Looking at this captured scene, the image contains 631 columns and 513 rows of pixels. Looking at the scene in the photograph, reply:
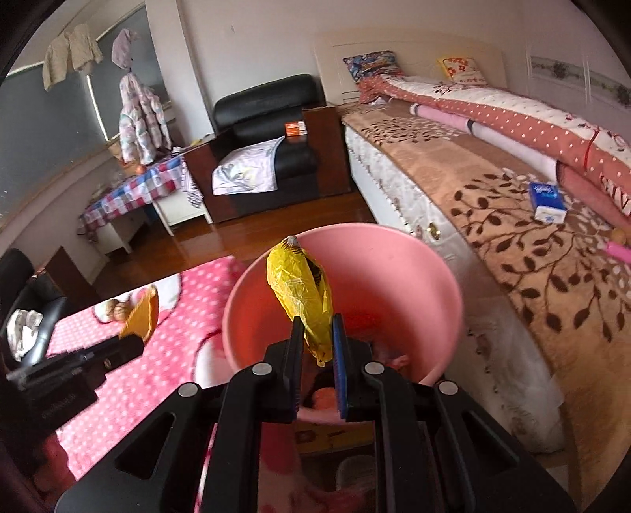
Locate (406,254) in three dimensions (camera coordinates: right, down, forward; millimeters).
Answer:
(105, -7, 271)

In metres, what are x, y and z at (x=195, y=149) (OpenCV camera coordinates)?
(-0.696, -0.639, 1.172)

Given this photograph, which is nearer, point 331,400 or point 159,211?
point 331,400

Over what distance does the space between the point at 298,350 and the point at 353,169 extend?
1.358 metres

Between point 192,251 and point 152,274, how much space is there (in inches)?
12.96

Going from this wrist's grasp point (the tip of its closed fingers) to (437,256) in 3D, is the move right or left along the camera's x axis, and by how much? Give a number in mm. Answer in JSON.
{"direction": "right", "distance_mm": 121}

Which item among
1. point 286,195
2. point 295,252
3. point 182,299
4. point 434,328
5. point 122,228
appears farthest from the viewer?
point 122,228

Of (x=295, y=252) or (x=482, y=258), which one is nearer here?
(x=295, y=252)

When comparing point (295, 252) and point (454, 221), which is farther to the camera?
point (454, 221)

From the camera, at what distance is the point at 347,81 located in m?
1.424

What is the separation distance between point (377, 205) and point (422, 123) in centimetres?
39.4

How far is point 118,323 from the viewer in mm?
291

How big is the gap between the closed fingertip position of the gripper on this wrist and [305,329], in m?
0.013

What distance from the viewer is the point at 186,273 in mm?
334

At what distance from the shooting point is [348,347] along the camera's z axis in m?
0.090

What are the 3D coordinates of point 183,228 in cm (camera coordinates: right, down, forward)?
(-102.8, -24.3, 166.4)

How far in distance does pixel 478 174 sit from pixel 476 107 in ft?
0.907

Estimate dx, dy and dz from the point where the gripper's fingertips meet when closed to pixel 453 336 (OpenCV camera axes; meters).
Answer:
(0.103, 0.022, 0.029)

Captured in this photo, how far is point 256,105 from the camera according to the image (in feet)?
4.845

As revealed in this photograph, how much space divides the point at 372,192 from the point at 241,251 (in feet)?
2.449

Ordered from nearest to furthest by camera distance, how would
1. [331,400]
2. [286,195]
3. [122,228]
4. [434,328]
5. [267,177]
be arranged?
[434,328] → [331,400] → [267,177] → [286,195] → [122,228]

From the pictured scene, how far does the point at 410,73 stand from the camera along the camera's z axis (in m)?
1.328

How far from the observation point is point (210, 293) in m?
0.295

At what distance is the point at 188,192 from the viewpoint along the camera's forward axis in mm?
1327

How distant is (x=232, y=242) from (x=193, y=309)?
113.6cm

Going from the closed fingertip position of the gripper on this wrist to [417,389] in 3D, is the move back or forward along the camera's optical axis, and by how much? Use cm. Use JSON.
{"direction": "back", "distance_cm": 6.0}

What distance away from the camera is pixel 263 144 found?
4.570ft
